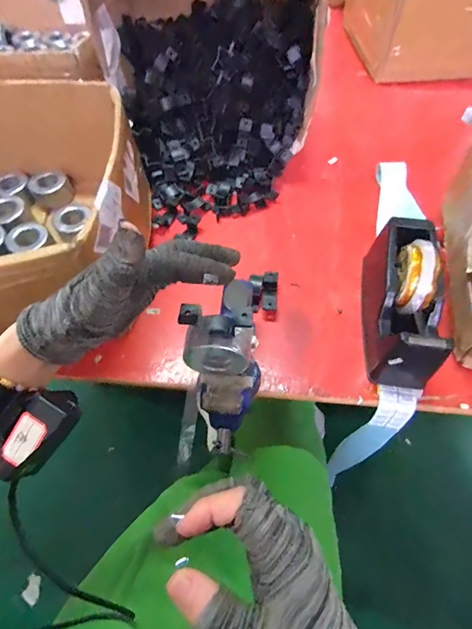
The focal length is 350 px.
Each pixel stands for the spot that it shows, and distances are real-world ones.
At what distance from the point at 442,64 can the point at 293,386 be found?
791 millimetres

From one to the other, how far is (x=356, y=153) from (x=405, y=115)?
0.176 meters

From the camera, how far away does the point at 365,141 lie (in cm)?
70.8

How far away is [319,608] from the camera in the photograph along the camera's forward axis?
188mm

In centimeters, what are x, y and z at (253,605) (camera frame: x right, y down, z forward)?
(0.9, 15.2, 18.5)

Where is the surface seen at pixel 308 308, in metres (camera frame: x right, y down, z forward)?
(0.104, -0.009, 0.510)

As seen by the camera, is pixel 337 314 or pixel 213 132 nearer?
pixel 337 314

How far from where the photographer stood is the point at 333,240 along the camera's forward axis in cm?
57.4

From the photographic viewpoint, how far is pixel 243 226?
1.936ft

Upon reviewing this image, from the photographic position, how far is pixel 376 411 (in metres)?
0.440

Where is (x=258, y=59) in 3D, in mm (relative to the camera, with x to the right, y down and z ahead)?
(37, -424, 588)

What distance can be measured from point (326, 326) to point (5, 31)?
2.987 ft

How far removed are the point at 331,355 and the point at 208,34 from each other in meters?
0.558

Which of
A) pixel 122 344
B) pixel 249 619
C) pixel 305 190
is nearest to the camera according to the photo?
pixel 249 619

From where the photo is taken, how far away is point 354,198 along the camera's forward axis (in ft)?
2.041

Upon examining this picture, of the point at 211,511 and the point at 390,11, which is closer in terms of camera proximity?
the point at 211,511

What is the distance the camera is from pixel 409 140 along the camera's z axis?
0.715 meters

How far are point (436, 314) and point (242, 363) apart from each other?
0.246 metres

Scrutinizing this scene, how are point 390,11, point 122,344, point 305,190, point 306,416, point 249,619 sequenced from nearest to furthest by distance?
point 249,619
point 122,344
point 306,416
point 305,190
point 390,11

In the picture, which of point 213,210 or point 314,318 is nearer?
point 314,318

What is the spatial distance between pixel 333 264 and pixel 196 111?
1.155ft

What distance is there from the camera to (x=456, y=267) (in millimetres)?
469

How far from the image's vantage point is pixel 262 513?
204 mm
